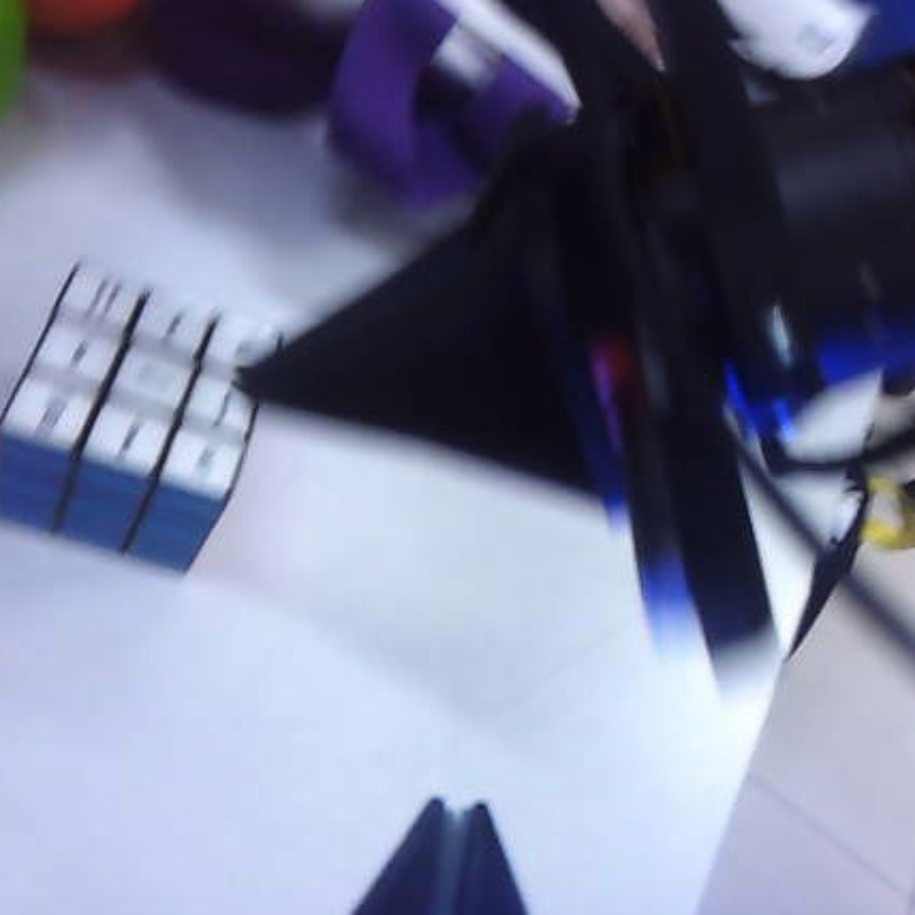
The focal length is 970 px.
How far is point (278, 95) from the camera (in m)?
0.39
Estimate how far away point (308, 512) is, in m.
0.33
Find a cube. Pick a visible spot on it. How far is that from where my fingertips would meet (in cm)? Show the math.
Where the fingertips would meet: at (455, 817), depth ≈ 9.5 cm
Cube: at (127, 424), depth ≈ 24.9 cm
Ahead = object depth - fingertip depth = 24.9 - 9.5 = 15.4 cm
Right of the fingertips ≈ -9.9 cm
Down from the fingertips ≈ -3.9 cm
Straight-line distance = √(ahead² + right² + down²) = √(15.4² + (-9.9)² + (-3.9)²) = 18.7 cm
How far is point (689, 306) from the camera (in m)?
0.16
